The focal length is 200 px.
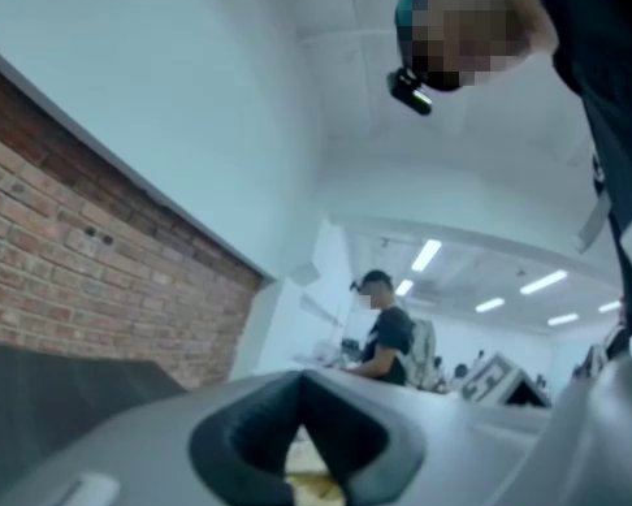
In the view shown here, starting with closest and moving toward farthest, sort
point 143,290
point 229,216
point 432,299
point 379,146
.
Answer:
point 143,290
point 229,216
point 379,146
point 432,299

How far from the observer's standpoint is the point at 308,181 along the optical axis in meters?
1.657

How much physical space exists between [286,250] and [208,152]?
0.871 metres

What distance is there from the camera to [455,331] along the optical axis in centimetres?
439.4

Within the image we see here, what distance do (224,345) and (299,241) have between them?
0.894 metres

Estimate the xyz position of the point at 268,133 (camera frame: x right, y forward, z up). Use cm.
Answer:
(-26.4, 104.6, 70.6)

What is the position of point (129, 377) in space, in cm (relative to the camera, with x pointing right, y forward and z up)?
(-62.8, 41.1, -41.1)

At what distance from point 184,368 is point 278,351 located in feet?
2.450

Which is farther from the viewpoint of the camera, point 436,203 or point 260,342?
point 436,203

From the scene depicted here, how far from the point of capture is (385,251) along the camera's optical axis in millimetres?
3821

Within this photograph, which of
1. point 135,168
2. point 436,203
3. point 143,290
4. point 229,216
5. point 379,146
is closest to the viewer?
point 135,168

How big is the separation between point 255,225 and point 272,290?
51.9 cm

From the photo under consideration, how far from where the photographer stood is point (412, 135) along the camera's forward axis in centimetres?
180.1

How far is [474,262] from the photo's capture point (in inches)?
128.21

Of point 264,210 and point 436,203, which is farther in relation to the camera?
point 436,203

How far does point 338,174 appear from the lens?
177.9 cm

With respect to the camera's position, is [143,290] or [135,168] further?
[143,290]

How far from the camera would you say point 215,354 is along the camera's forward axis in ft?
3.278

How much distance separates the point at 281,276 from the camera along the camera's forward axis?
4.530 feet

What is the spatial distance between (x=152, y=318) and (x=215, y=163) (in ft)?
2.328

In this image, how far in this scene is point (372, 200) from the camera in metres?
1.580

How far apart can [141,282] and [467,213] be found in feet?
6.740

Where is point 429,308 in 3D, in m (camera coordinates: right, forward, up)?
(3.103, 4.814, -1.451)
